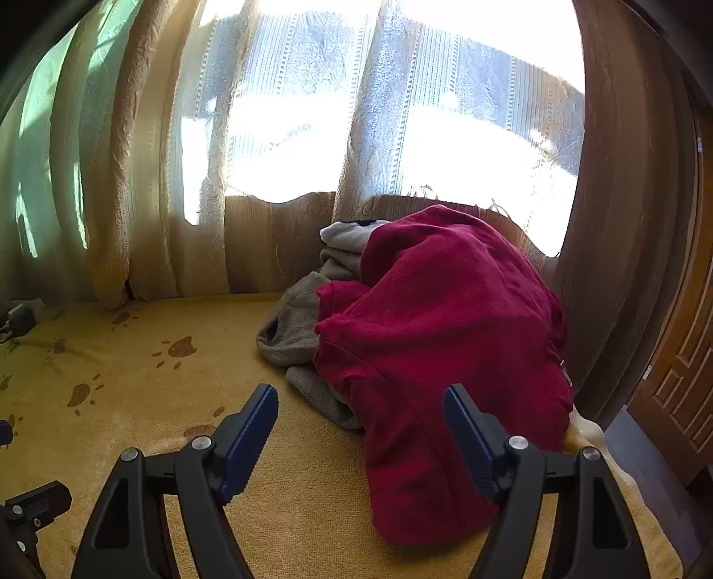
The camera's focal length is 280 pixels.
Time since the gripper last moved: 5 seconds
depth of the red garment located at column 441, row 339
Close to 0.178m.
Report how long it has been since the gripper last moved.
5 seconds
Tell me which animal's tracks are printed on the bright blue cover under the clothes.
The cover is yellowish tan rather than bright blue, and its prints look like paw prints.
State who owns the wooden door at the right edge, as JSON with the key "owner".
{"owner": "can't tell from the photo"}
Distance of the spot at column 254, row 431 from the lens?
Around 0.085m.
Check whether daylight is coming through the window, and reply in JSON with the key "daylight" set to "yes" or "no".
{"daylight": "yes"}
What distance separates the spot at column 559, row 128 from the camera?
The spot at column 559, row 128 sits about 0.266m away.
